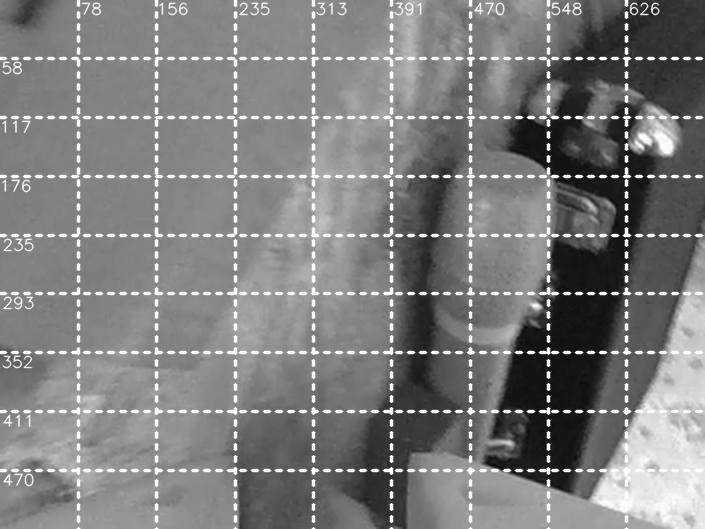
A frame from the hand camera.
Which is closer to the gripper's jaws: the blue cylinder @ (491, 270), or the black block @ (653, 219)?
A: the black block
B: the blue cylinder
B: the blue cylinder
